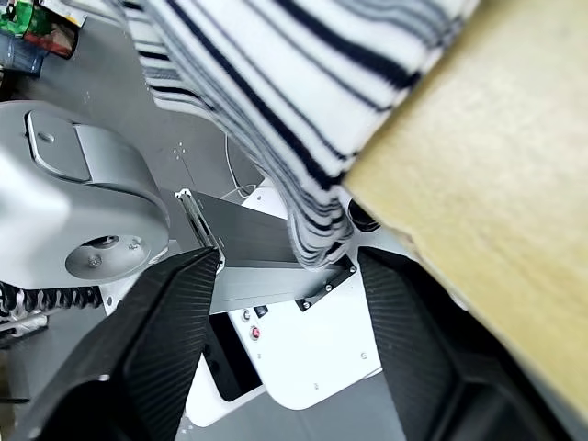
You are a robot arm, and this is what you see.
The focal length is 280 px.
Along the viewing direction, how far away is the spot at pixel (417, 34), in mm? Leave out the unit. 43
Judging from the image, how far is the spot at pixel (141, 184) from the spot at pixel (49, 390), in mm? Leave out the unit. 179
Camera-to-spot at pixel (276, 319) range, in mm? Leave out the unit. 668
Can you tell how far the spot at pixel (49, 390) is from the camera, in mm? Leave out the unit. 48
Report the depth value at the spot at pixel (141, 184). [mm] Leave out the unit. 201
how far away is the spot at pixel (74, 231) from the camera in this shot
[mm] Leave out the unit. 168
